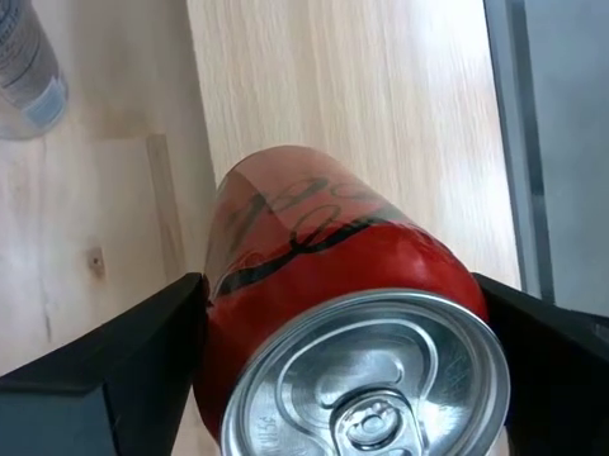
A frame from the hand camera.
Which of pixel (x=489, y=164) or pixel (x=79, y=147) is the shorter distance from the camera? -> That's pixel (x=79, y=147).
What's the distance from my viewpoint to pixel (x=279, y=110)? Give it in metres. Roughly is fine. -> Close to 0.22 meters.
Length of the straight line joining pixel (x=155, y=367) and pixel (x=108, y=264)? Give it in metres. Roughly is fine. -> Estimated: 0.18 meters.
